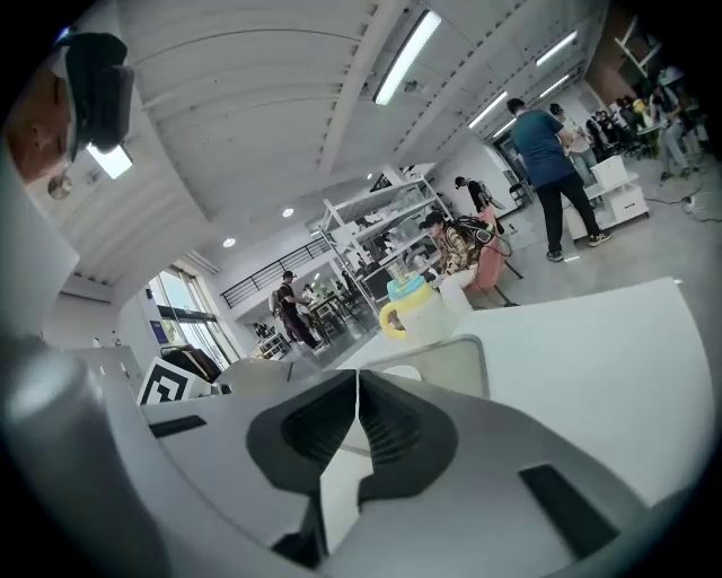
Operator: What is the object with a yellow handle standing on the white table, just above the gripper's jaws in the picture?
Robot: A mug
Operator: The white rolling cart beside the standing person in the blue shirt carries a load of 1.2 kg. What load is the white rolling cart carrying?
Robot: 1.2 kg
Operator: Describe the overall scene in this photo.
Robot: A gripper's dark jaws point over a white table in a large, bright indoor workspace, seen through a tilted fisheye lens. Several people are standing or sitting around the room, with metal shelving in the middle and a crowd at the far right. Long ceiling lights and large windows light the space.
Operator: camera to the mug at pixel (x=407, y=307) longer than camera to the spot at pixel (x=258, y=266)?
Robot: no
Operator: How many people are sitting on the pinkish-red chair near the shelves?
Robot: One person is sitting on it.
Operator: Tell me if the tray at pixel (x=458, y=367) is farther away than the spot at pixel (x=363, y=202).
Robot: no
